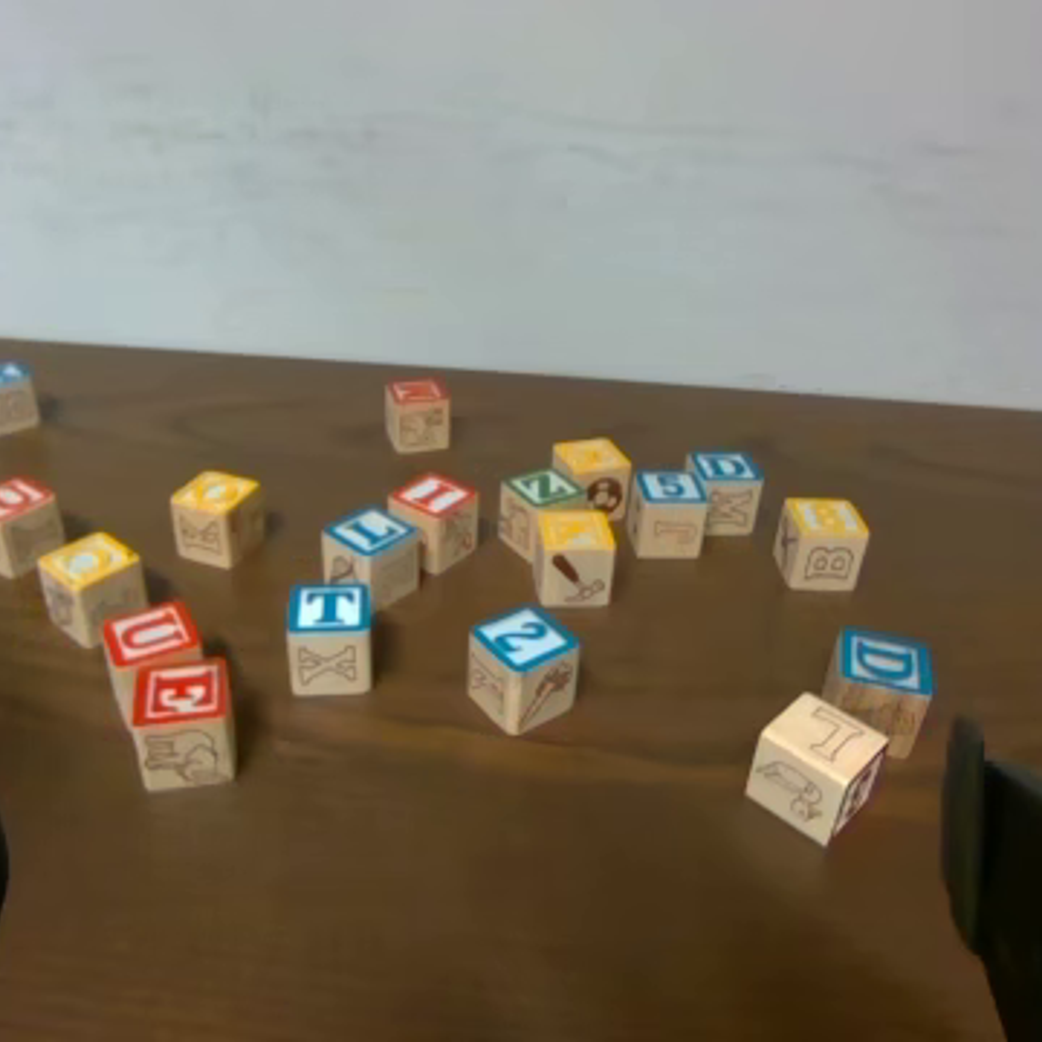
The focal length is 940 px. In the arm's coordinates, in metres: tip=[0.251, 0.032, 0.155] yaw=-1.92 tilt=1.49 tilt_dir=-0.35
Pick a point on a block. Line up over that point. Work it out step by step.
Block: pixel (817, 748)
Going straight down, the gripper lands: below the image
Gap right in the image ≈ 0.111 m
Gap up in the image ≈ 0.161 m
Image right, in the arm's axes = (cos(yaw), sin(yaw)) = (cos(-1.92), sin(-1.92)) = (-0.342, -0.940)
Image up, in the arm's axes = (-sin(yaw), cos(yaw)) = (0.940, -0.342)
Move = gap right × image right + gap up × image up = 0.111 × (-0.342, -0.940) + 0.161 × (0.940, -0.342) = (0.113, -0.159) m
Target = tip + move = (0.251, 0.032) + (0.113, -0.159) = (0.364, -0.127) m
Distance to move = √(0.113² + (-0.159)²) = 0.195 m
Lined up to begin with (within 0.02 m)? 0.195 ≥ 0.02, so no
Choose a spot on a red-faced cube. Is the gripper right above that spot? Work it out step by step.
Red-faced cube: pixel (432, 505)
Going straight down, the gripper lands: below the image
Gap right in the image ≈ -0.016 m
Gap up in the image ≈ 0.299 m
Image right, in the arm's axes = (cos(yaw), sin(yaw)) = (cos(-1.92), sin(-1.92)) = (-0.342, -0.940)
Image up, in the arm's axes = (-sin(yaw), cos(yaw)) = (0.940, -0.342)
Move = gap right × image right + gap up × image up = -0.016 × (-0.342, -0.940) + 0.299 × (0.940, -0.342) = (0.287, -0.087) m
Target = tip + move = (0.251, 0.032) + (0.287, -0.087) = (0.538, -0.055) m
Distance to move = √(0.287² + (-0.087)²) = 0.300 m
Lined up (within 0.02 m)? 0.300 ≥ 0.02, so no
